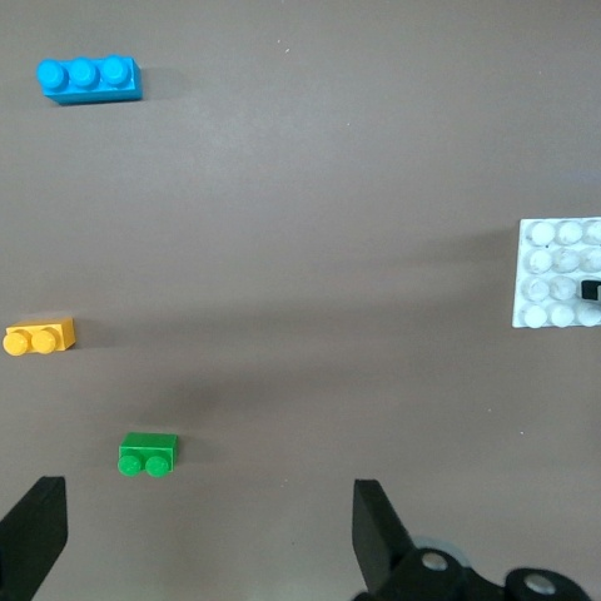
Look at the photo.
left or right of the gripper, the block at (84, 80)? left
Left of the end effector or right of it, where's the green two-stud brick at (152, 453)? left
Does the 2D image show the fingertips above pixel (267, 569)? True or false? True.
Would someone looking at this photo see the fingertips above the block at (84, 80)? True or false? False.
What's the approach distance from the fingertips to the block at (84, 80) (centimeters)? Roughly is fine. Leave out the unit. 34
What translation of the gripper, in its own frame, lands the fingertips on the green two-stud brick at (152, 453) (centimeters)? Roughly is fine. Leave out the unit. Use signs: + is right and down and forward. [-10, 14, 38]
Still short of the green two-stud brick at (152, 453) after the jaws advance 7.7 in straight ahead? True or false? True.
